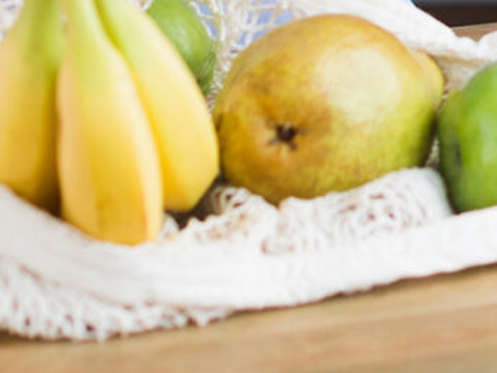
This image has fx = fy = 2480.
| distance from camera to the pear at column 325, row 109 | 108.5 cm |
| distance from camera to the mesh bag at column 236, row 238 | 104.9 cm |
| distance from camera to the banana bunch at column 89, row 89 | 100.6 cm |
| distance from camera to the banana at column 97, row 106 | 100.5 cm |
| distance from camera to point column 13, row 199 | 103.1 cm |
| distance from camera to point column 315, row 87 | 108.4 cm |
